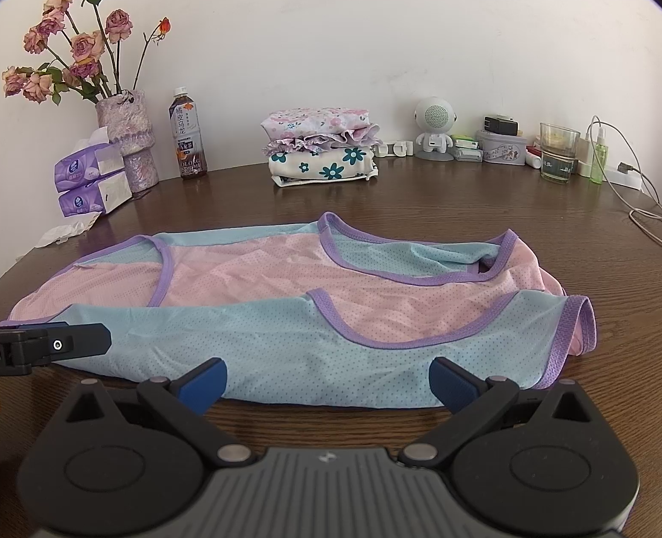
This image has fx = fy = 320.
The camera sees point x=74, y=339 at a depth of 12.4 cm.
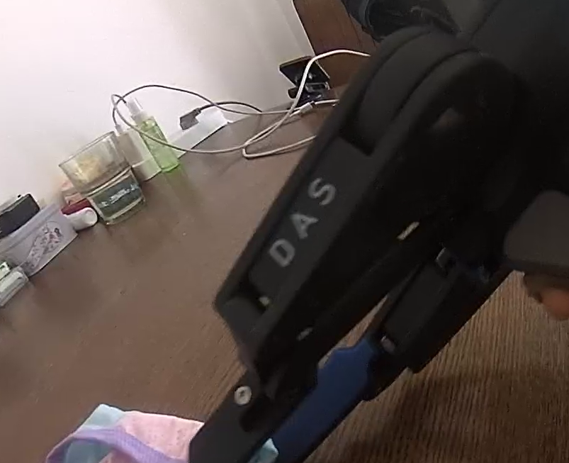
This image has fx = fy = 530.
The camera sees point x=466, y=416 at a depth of 17.6 cm.
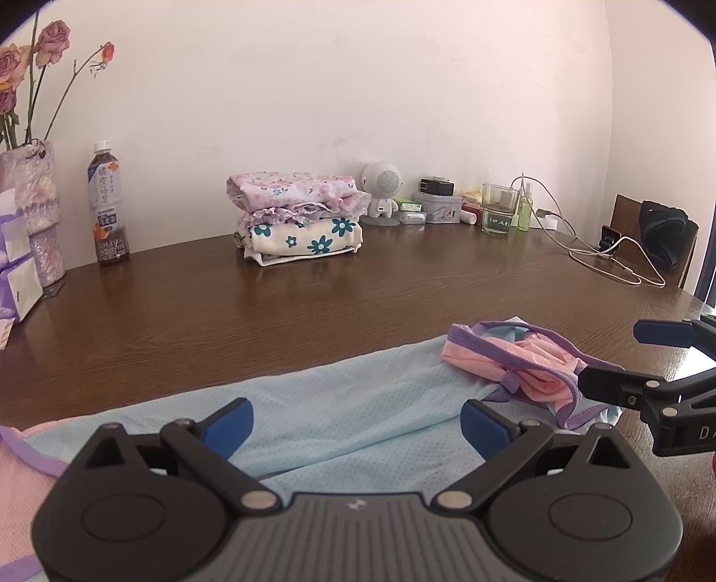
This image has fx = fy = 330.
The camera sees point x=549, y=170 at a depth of 93.6 cm.
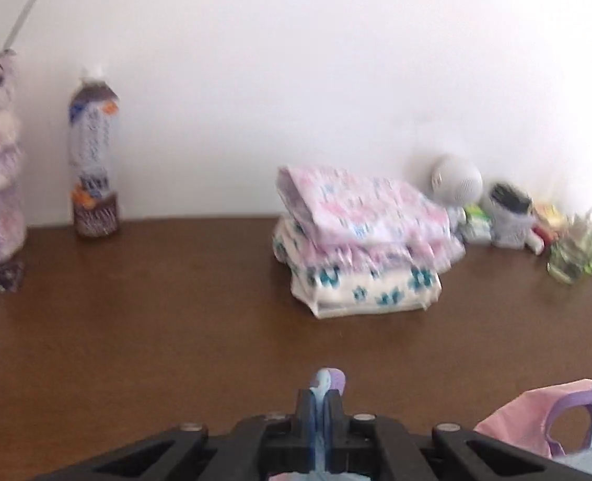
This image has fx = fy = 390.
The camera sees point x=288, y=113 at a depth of 50.3 cm.
